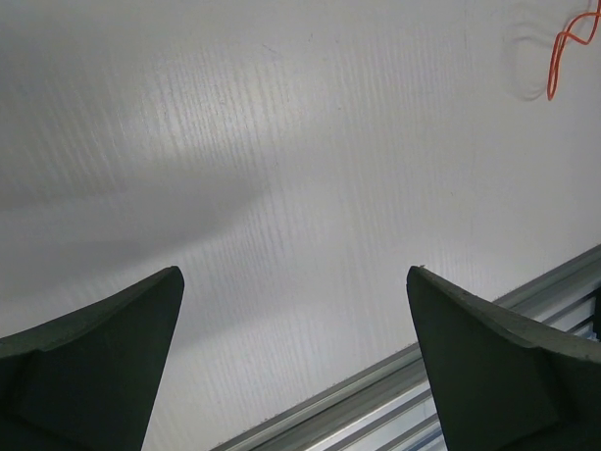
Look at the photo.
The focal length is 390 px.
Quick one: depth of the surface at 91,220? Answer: ~171 millimetres
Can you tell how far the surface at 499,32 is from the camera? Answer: ~246 millimetres
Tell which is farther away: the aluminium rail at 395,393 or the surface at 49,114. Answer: The aluminium rail at 395,393
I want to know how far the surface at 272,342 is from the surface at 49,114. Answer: ~162 millimetres
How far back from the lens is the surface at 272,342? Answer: ~229 millimetres
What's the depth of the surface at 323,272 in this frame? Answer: ~233 millimetres
